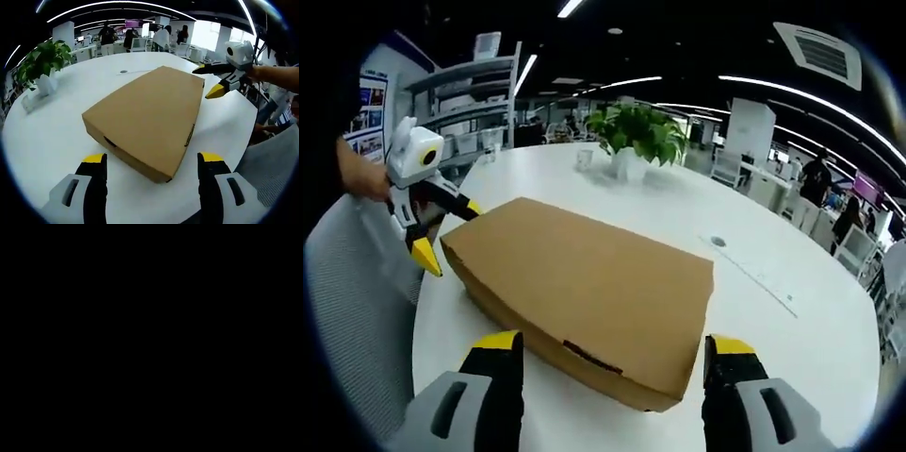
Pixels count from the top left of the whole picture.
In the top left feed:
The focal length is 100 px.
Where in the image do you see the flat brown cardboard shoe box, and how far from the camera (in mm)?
(147, 119), 131 mm

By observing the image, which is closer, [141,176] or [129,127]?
[129,127]

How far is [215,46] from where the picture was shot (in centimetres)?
333.2

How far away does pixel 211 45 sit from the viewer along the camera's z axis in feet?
11.41

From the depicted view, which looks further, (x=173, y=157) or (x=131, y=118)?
(x=131, y=118)

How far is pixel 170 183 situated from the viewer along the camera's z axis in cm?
14.6

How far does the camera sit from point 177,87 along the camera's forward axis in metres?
0.21

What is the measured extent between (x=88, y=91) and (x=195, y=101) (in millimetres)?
377

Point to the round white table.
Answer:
(47, 140)

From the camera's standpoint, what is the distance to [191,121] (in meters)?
0.13

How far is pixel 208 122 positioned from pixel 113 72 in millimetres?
496

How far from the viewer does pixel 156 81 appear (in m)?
0.22

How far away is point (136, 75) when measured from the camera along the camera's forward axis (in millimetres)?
455

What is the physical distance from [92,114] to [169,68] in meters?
0.27

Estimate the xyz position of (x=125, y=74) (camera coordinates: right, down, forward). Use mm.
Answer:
(-136, -180, 453)

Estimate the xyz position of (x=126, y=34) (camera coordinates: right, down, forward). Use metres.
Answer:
(-0.725, -2.147, 2.044)

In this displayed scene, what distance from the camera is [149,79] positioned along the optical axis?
0.22 metres

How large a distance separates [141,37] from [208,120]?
9.203 ft

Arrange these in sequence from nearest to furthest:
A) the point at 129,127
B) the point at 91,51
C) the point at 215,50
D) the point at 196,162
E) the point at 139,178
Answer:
the point at 129,127
the point at 139,178
the point at 196,162
the point at 91,51
the point at 215,50
